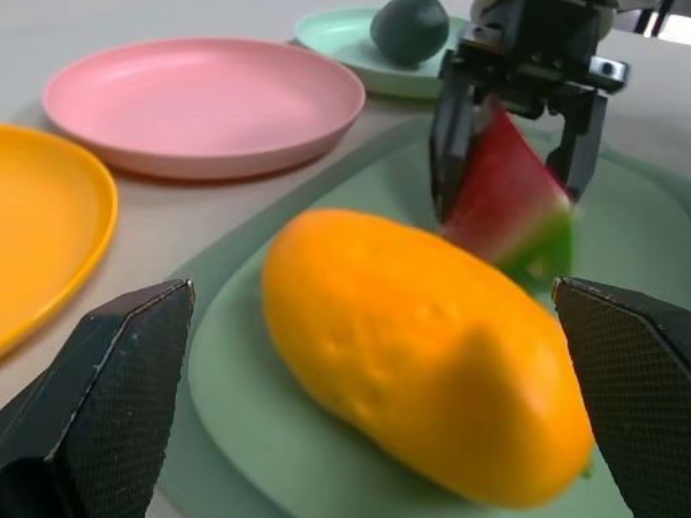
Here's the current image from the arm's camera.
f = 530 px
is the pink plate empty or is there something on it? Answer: the pink plate is empty.
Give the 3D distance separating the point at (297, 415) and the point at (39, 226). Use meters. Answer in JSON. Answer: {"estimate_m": 0.151}
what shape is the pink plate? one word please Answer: round
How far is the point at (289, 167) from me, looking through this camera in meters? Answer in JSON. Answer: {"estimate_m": 0.294}
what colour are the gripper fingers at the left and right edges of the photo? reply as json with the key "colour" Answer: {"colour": "black"}
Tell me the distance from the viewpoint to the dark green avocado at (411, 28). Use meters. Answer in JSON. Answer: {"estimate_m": 0.386}
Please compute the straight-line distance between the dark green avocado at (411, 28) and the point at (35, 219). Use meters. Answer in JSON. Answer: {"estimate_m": 0.287}
